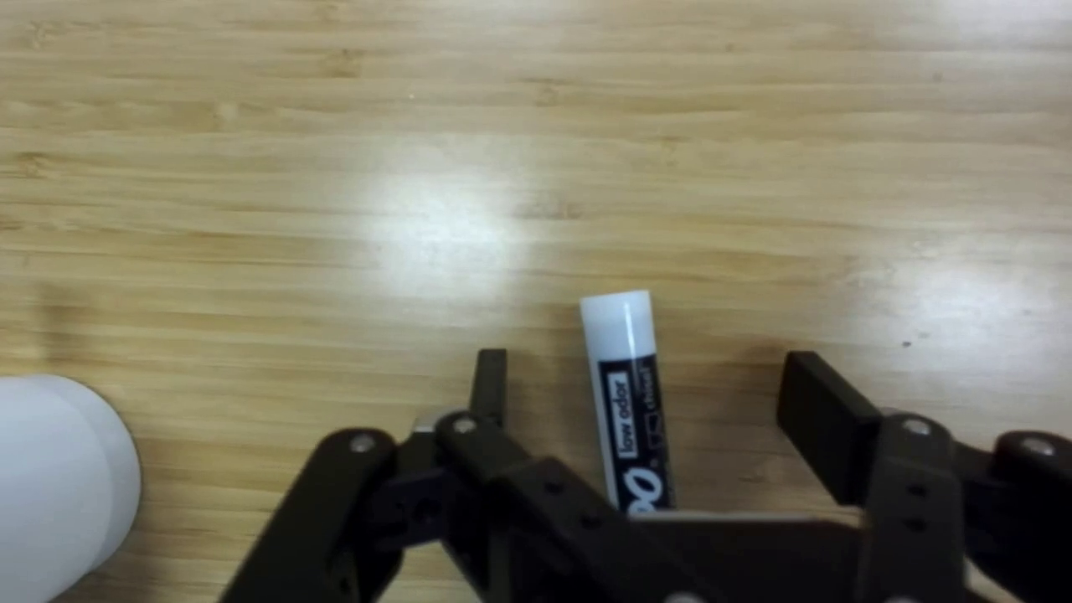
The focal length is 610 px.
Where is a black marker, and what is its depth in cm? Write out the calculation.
Position in the image: (626, 401)
Edges: (594, 407), (661, 399)
Size in the image = √((661 − 594)² + (407 − 399)²) = 67 px
Real size ≈ 1.7 cm
Depth = focal length × real size / size in the image = 610 × 1.7 / 67 = 15.5 cm
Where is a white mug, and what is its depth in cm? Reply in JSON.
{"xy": [58, 487], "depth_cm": 15.8}
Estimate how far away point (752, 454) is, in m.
0.171
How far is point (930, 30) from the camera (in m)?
0.163
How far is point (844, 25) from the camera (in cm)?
16.5
